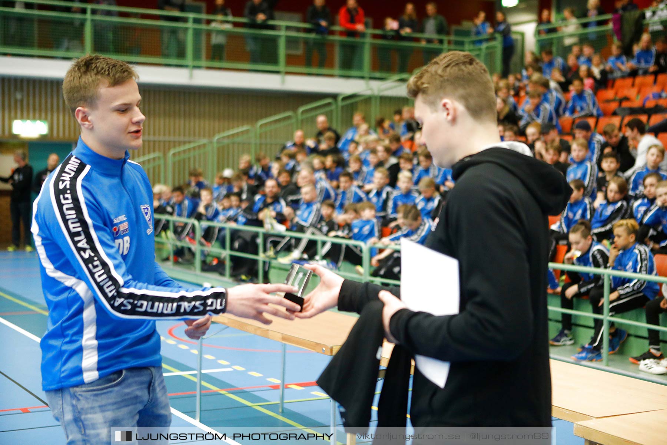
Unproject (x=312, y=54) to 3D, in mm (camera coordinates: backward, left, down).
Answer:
(-17047, 518, -4080)

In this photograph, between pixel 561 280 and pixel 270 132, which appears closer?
pixel 561 280

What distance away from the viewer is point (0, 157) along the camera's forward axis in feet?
57.4

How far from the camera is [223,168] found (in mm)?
17891

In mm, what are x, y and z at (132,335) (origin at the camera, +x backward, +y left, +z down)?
(-2312, 662, 372)

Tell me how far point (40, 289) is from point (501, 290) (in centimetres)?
1123

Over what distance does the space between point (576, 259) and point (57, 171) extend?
20.9ft

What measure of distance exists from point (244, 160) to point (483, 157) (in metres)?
13.7

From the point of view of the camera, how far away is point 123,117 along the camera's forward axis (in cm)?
234

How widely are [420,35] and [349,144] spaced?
5.18m

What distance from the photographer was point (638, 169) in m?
8.94

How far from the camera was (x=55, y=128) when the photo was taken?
17.2 meters

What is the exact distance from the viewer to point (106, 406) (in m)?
2.21

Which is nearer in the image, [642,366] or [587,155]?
[642,366]

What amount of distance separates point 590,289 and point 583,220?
0.74 metres

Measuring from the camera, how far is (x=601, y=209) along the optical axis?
8102 millimetres

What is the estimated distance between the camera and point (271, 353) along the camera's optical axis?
25.2 feet

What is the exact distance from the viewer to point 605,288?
6.47 meters

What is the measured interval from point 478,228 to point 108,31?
50.1ft

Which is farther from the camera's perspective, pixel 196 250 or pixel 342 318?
pixel 196 250

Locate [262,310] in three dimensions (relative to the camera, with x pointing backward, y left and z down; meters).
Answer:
(-2.18, 0.22, 0.27)

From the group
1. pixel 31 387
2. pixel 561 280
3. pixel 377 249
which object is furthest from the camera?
pixel 377 249

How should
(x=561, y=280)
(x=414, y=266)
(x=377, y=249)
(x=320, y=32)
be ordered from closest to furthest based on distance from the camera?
(x=414, y=266) < (x=561, y=280) < (x=377, y=249) < (x=320, y=32)
